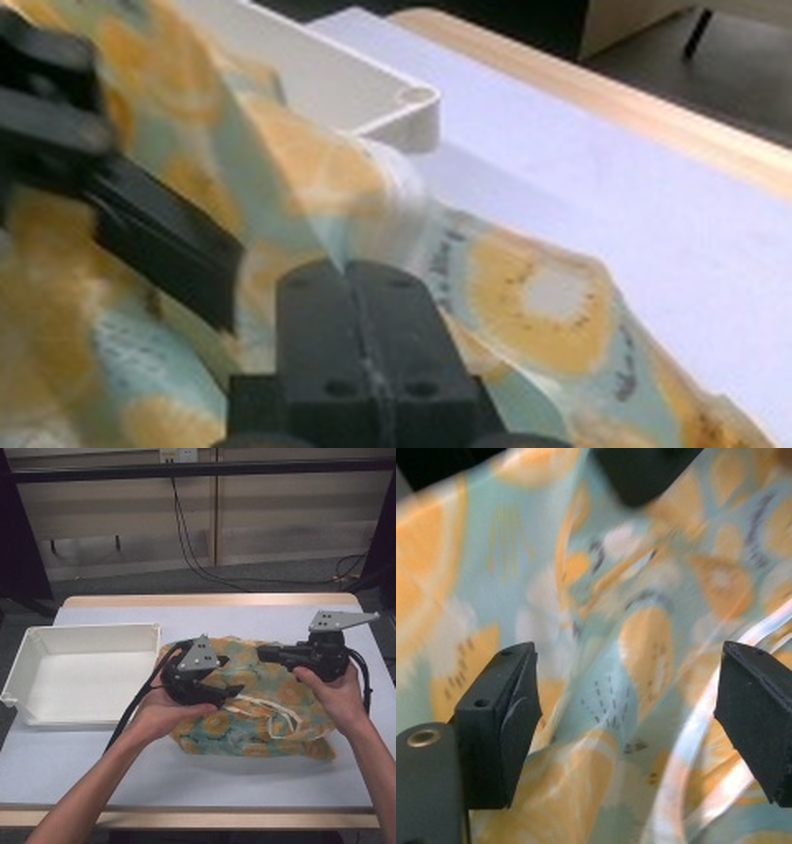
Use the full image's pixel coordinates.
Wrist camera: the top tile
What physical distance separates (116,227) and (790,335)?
287mm

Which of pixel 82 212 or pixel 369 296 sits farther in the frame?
pixel 82 212

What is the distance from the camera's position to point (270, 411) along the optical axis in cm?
8.7

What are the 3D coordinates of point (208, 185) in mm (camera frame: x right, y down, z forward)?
(-38, -8, 166)

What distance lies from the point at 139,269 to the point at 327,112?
0.917 feet

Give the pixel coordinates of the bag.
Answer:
[533,296]

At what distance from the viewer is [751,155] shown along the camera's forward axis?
481 millimetres

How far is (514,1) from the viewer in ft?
4.20

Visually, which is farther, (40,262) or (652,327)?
(652,327)

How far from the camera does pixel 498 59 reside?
1.941 feet

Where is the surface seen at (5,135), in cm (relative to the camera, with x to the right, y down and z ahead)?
(-7.6, -1.8, 15.5)

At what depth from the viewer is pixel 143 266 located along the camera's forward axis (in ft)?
0.53

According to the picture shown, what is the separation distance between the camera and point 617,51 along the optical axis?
6.649 feet

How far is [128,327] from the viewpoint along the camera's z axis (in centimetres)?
16.7

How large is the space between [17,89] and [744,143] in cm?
41.8

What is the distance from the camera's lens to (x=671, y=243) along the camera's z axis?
40.4 cm

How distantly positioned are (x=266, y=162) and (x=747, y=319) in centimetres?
26.7

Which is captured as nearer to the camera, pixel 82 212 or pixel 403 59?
pixel 82 212
